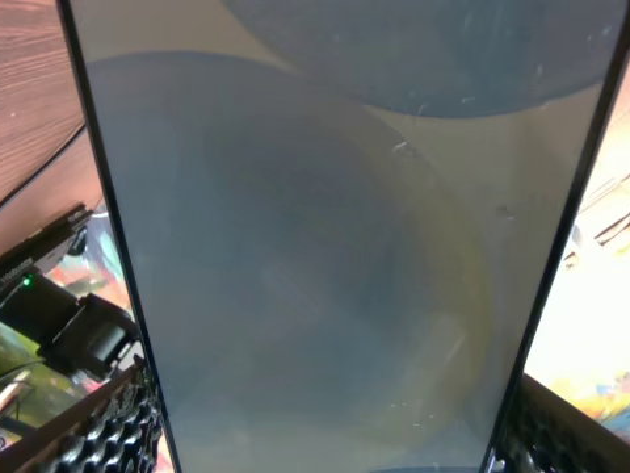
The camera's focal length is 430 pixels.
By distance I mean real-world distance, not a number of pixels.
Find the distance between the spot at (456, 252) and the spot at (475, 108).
23mm

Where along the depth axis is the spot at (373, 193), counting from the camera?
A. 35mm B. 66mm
B.

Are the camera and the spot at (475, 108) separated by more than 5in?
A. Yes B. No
B.

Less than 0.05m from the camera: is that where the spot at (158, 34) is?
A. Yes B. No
B.

